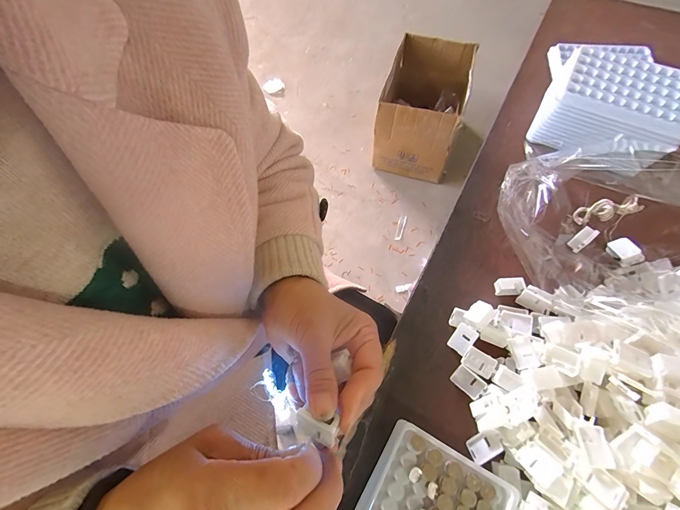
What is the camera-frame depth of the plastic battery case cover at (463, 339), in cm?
30.4
